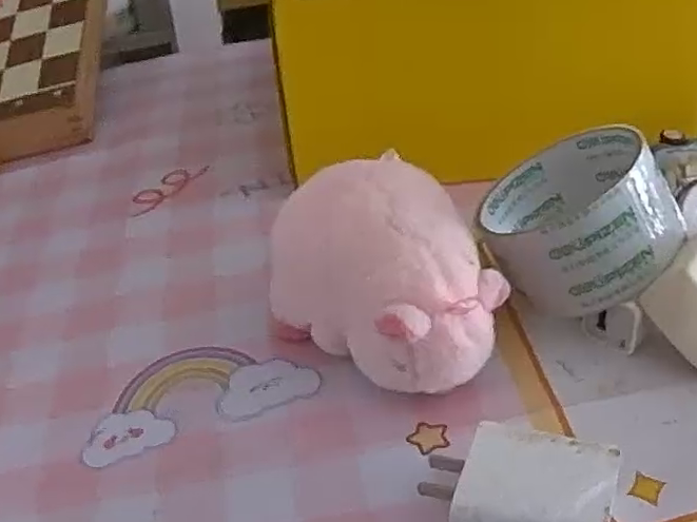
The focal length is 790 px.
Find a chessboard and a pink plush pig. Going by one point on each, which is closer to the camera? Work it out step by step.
Chessboard: pixel (25, 27), depth ≈ 48.5 cm
Pink plush pig: pixel (384, 275), depth ≈ 28.0 cm
Depths: 28.0 < 48.5
Closer to the camera: pink plush pig
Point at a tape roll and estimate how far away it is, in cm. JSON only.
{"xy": [584, 217], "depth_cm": 29.6}
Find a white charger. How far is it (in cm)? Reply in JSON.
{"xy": [534, 513], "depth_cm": 24.4}
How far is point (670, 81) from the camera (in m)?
0.404
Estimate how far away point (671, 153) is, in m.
0.387
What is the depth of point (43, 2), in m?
0.496
